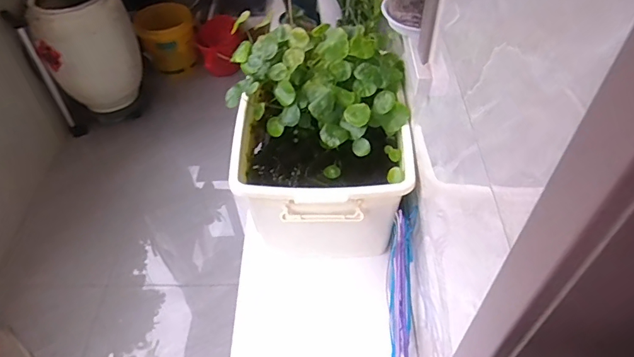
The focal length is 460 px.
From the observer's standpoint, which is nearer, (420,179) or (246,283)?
(420,179)

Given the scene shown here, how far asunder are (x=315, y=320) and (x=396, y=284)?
0.731 feet

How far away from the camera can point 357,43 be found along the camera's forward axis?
3.475ft

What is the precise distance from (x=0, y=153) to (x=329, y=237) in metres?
1.137

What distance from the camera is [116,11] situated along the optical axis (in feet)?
5.502

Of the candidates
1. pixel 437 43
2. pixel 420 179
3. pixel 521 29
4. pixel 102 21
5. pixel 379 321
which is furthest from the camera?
pixel 102 21

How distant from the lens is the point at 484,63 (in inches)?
21.28

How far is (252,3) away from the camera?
7.354 ft

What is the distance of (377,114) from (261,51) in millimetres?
318

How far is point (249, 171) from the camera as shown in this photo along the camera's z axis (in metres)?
1.075

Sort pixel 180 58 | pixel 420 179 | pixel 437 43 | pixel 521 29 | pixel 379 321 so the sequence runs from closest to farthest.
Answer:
1. pixel 521 29
2. pixel 437 43
3. pixel 420 179
4. pixel 379 321
5. pixel 180 58

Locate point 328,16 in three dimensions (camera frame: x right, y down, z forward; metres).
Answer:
(0.037, -0.538, 1.524)

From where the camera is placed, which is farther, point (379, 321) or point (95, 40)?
point (95, 40)

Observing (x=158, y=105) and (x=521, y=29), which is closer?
(x=521, y=29)

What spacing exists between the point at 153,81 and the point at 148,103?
10.9 centimetres

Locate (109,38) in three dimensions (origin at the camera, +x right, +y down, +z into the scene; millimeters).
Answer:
(-775, -523, 1708)

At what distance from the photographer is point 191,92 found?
2339 mm

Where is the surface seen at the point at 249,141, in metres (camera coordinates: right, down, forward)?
(-0.164, -0.090, 1.116)

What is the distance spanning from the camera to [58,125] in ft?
5.840

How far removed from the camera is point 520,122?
448 mm

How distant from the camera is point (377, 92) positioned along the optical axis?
1.055m

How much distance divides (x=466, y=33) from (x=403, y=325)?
25.02 inches

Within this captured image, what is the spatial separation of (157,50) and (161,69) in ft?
0.319
